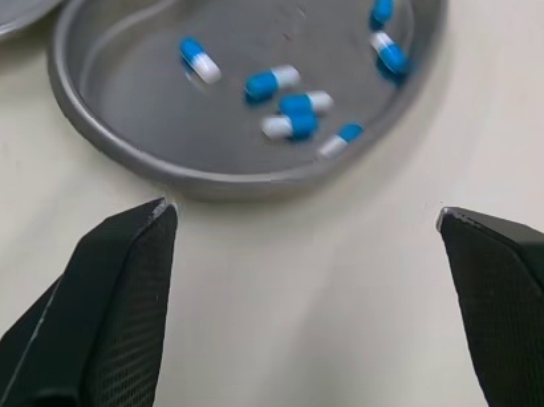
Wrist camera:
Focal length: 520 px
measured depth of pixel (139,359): 3.0 inches.
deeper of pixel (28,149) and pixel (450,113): Pixel (450,113).
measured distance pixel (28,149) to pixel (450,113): 6.4 inches.
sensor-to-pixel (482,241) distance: 3.3 inches.
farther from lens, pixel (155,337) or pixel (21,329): Pixel (155,337).
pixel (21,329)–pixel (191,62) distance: 5.8 inches.
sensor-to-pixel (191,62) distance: 7.7 inches.
